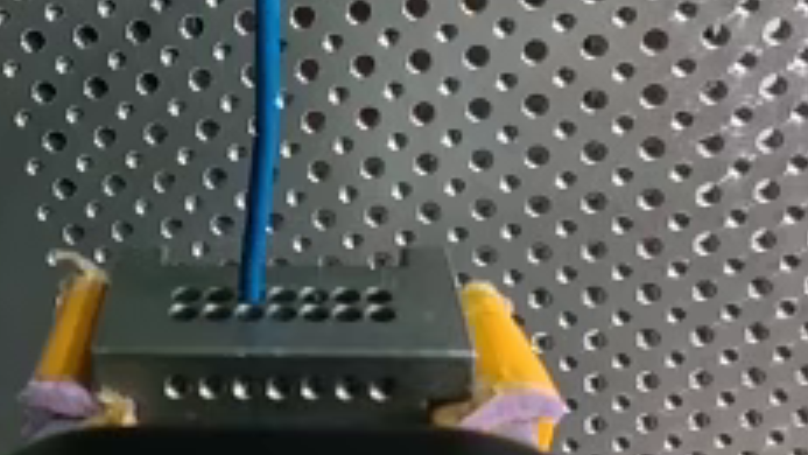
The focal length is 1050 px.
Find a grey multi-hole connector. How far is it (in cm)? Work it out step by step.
Position in the image: (344, 351)
Endpoints: (95, 340), (466, 336)
Apparent span = √((466 − 95)² + (340 − 336)²) = 371 px
Physical span ≈ 4.0 cm
Distance from the camera = focal length × physical span ÷ apparent span = 1050 × 4.0 ÷ 371 = 11.3 cm
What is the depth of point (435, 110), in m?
0.383
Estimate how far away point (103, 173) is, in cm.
40.7
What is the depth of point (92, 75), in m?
0.391
